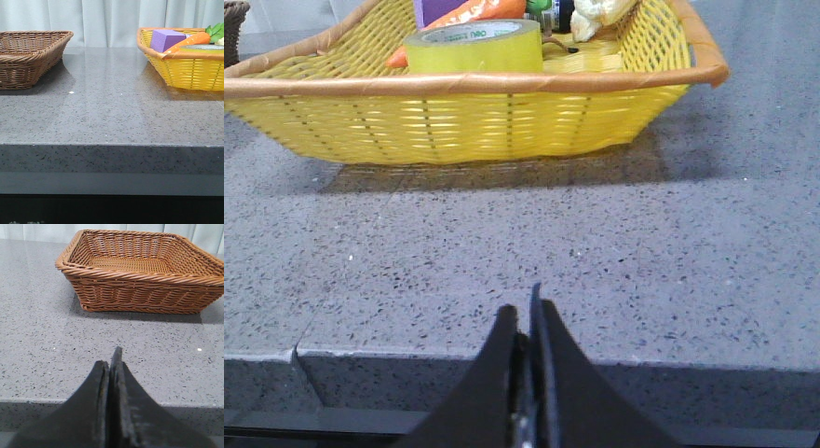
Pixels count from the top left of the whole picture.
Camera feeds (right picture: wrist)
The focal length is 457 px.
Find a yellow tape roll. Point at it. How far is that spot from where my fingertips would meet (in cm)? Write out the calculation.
Where the fingertips would meet: at (531, 339), depth ≈ 11.7 cm
Yellow tape roll: at (475, 47), depth ≈ 32.6 cm
Forward = object depth - fingertip depth = 32.6 - 11.7 = 20.9 cm
Right of the fingertips ≈ -3.3 cm
Down from the fingertips ≈ -14.9 cm
Distance = √(forward² + right² + down²) = √(20.9² + (-3.3)² + (-14.9)²) = 25.9 cm
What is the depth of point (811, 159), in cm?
27.3
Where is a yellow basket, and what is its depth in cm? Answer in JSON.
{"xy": [458, 116], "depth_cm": 25.6}
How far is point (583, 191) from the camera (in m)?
0.267
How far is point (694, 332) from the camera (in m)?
0.176
